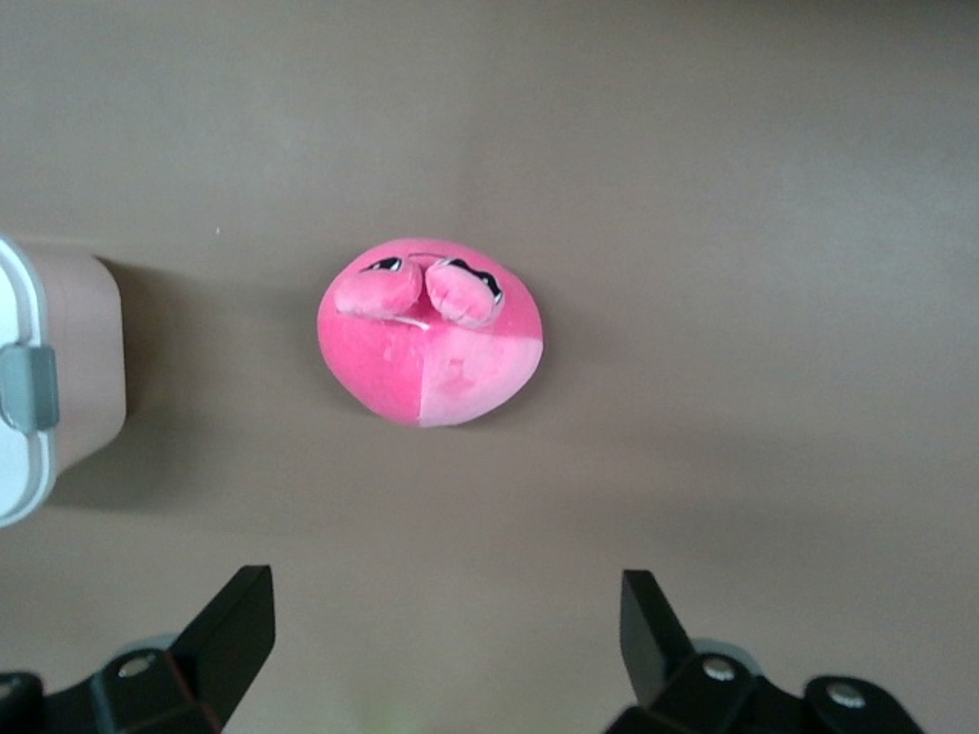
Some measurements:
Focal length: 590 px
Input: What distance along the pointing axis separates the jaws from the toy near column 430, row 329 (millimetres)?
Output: 271 mm
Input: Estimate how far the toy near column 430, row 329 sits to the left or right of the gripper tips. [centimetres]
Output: 3.2 cm left
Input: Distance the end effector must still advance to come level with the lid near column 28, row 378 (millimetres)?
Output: 262 mm
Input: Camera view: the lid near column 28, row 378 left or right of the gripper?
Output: Left
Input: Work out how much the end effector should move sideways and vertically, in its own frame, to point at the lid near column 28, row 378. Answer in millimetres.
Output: 319 mm left and 23 mm up
